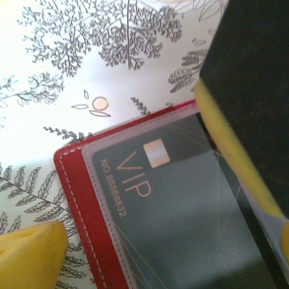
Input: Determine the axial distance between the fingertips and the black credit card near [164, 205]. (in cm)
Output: 0.8 cm
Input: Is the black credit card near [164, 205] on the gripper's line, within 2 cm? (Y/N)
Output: Y
